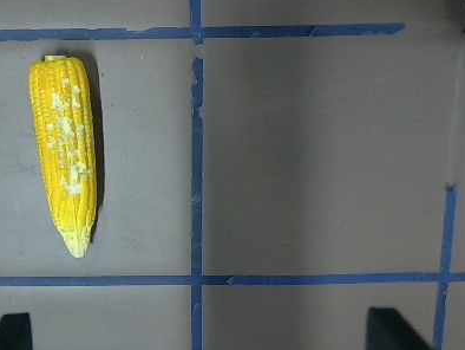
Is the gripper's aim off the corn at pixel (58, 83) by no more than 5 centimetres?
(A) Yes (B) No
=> B
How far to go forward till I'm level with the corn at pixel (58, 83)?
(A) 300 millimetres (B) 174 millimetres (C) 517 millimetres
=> A
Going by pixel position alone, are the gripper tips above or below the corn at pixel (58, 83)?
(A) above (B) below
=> B
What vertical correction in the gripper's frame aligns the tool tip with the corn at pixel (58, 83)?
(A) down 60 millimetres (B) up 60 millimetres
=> B
